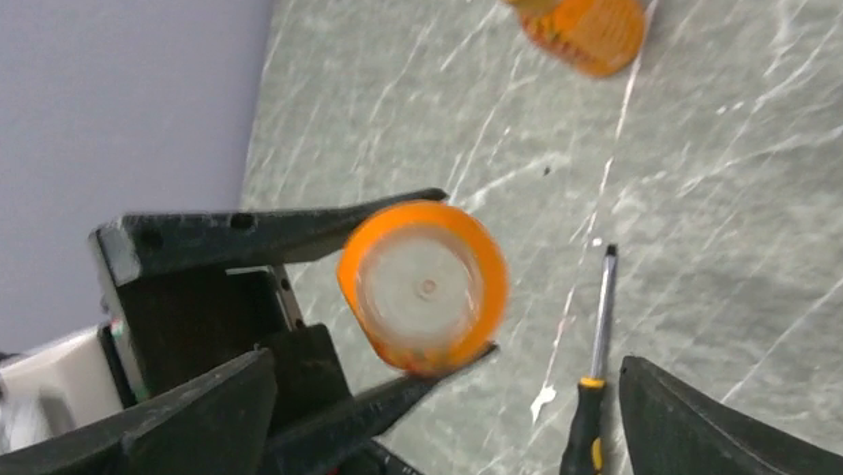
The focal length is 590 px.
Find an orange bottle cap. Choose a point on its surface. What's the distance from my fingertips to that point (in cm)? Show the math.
Where the fingertips would meet: pixel (444, 365), depth ≈ 14.9 cm
Orange bottle cap: pixel (422, 280), depth ≈ 17.9 cm
Ahead = object depth - fingertip depth = 17.9 - 14.9 = 3.0 cm
Right of the fingertips ≈ -0.8 cm
Down from the fingertips ≈ -2.2 cm
Distance = √(ahead² + right² + down²) = √(3.0² + (-0.8)² + (-2.2)²) = 3.8 cm
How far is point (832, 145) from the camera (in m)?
0.347
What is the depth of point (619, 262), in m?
0.433
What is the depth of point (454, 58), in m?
0.534
